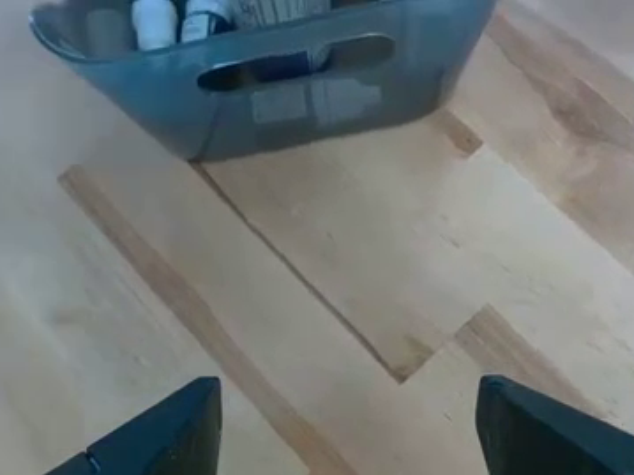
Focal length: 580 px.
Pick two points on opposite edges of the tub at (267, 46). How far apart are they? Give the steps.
Actual size ≈ 12.2 cm
Opposite edges: (82, 77), (456, 77)
Size in the image = 456 − 82 = 374 px
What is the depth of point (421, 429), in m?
0.203
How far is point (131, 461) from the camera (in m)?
0.071
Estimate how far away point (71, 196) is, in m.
0.233
